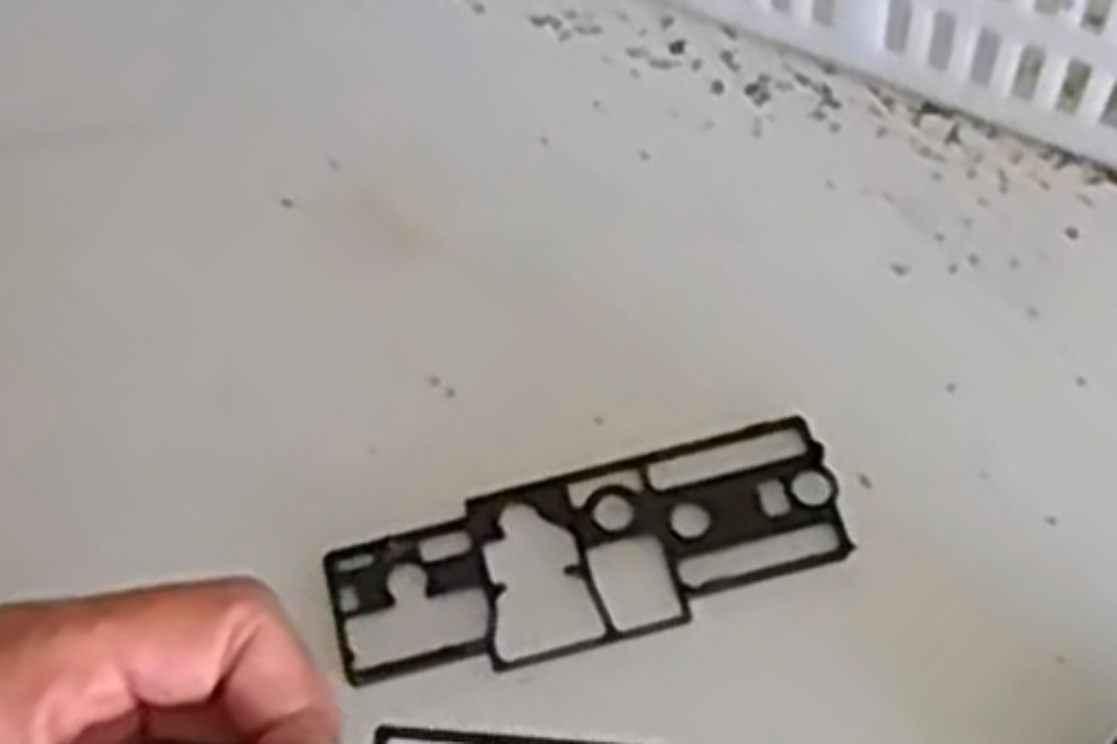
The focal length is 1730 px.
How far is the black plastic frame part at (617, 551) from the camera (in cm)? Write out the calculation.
Endpoints: (332, 627), (841, 493)
True span ≈ 12.3 cm
Span in pixels = √((841 - 332)² + (627 - 493)²) = 526 px
Distance = focal length × true span / span in pixels = 1730 × 12.3 / 526 = 40.5 cm
